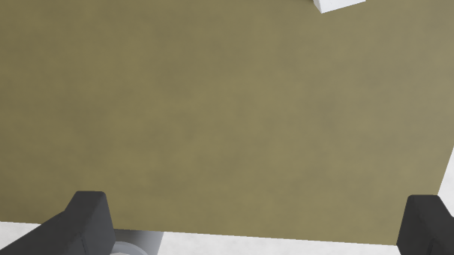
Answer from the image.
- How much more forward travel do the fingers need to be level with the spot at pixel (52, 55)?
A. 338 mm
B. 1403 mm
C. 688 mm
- A.
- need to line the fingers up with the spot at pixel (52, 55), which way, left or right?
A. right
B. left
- B.
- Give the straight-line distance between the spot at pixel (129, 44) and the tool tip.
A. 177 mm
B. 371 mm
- B.
